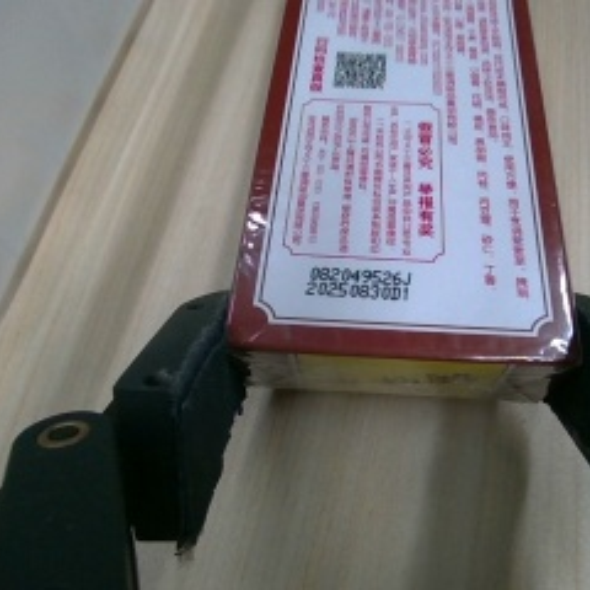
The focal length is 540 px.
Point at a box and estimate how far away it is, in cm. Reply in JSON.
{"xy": [401, 296], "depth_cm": 8.1}
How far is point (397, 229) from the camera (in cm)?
8.5
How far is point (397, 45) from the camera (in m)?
0.10
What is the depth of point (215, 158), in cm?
14.4
